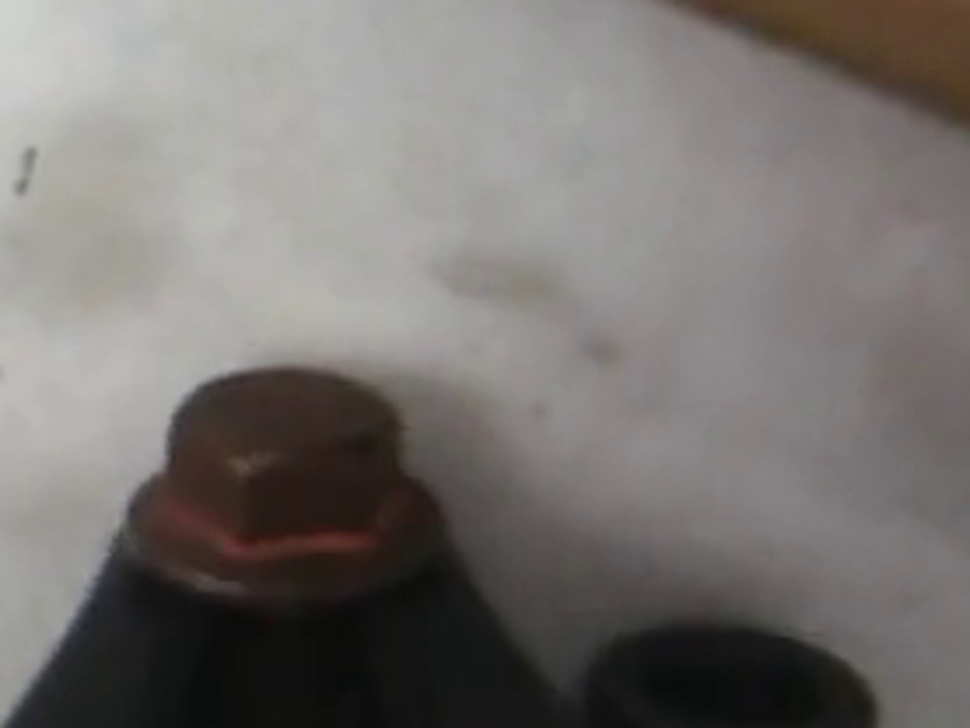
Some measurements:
Edge to edge, the rusty bolt seen at (285,505) spans 2 cm.
